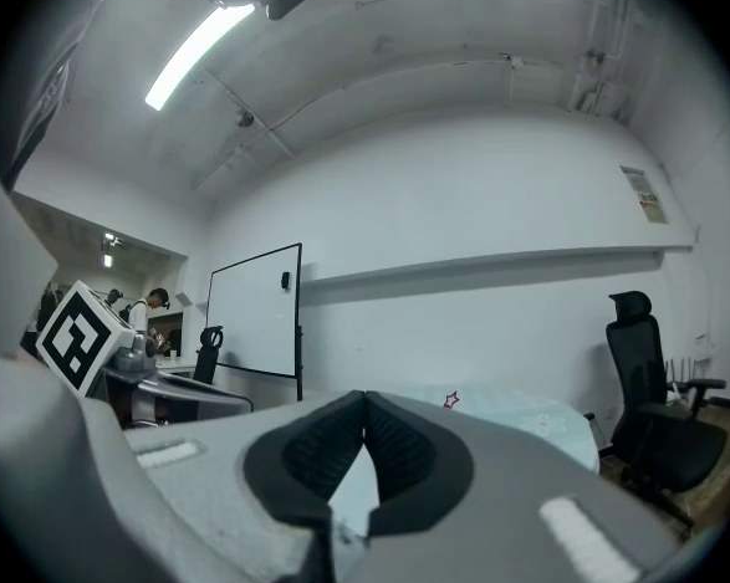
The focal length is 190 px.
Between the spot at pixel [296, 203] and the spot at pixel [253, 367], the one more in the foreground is the spot at pixel [253, 367].
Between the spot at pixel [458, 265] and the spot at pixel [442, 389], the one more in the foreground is the spot at pixel [442, 389].
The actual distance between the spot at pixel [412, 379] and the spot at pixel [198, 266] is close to 299 cm.
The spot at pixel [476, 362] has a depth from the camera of 101 cm.
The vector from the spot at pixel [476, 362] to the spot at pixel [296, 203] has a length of 194 cm.
